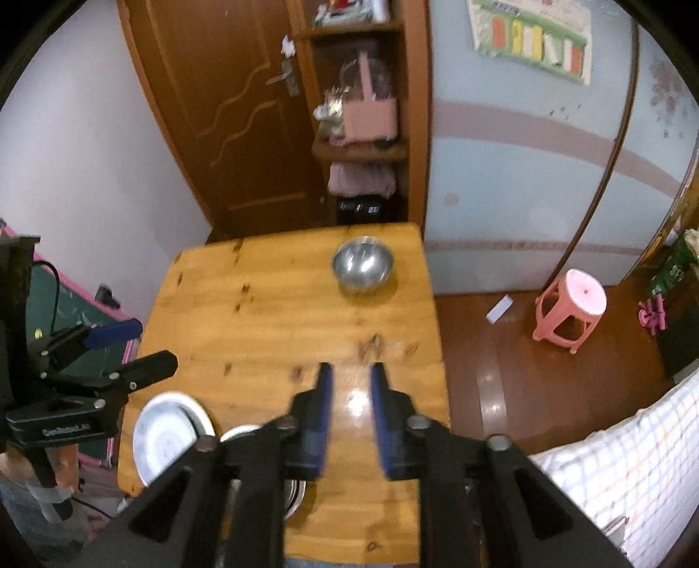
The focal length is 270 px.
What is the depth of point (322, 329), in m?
0.468
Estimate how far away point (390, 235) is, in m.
0.576
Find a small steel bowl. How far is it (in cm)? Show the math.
Position in the image: (362, 263)
Edge pixels: (335, 275), (391, 253)
Apparent size = √((391 - 335)² + (275 - 253)²) = 60 px
Real size ≈ 10.8 cm
Depth = focal length · real size / apparent size = 270 · 10.8 / 60 = 48.6 cm
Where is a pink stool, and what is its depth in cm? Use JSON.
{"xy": [571, 285], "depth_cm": 84.3}
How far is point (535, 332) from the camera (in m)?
1.046
